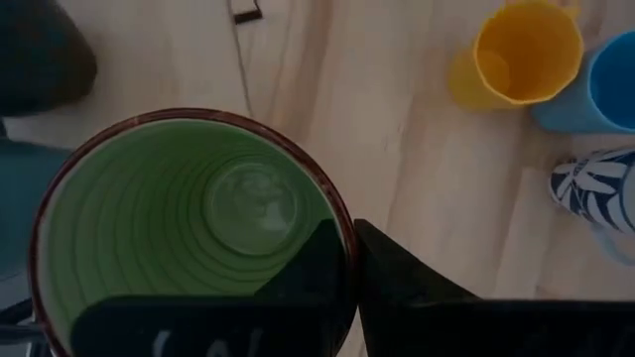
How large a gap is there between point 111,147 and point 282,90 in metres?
0.298

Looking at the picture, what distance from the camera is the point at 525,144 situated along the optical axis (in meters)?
0.363

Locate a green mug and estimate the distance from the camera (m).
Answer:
(189, 218), 0.154 m

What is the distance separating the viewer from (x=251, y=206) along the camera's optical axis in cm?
16.8

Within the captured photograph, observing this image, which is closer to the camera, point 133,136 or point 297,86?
point 133,136

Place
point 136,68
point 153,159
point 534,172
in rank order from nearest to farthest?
point 153,159
point 136,68
point 534,172

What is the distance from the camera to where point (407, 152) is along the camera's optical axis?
0.372 metres

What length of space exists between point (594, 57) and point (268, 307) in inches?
13.67

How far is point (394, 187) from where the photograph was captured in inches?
14.78

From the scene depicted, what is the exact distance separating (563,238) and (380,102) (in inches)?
10.31

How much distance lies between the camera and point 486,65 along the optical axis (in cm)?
35.6

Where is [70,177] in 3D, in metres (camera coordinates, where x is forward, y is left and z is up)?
(0.097, 0.076, 0.001)

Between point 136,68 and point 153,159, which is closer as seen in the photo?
point 153,159

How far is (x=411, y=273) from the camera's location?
0.069m

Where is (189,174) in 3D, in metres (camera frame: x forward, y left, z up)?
(0.143, 0.058, 0.003)

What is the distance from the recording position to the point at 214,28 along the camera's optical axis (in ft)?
1.028

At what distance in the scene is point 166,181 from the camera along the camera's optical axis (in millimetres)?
135

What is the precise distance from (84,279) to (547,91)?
0.341m
